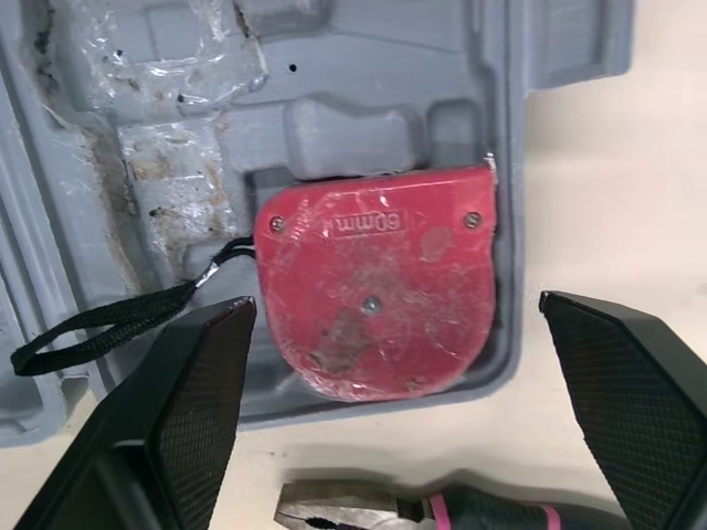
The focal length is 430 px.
What's the z-distance of the pliers near (365, 511) from the camera in metres? No need to be exact. Answer: 0.14 meters.
Where along the depth axis is the scuffed red tape measure near (376, 292), counting from the camera in metres? No need to be exact. Answer: Depth: 0.11 meters.
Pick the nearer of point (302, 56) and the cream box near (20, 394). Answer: This image doesn't seem to have a cream box in it.
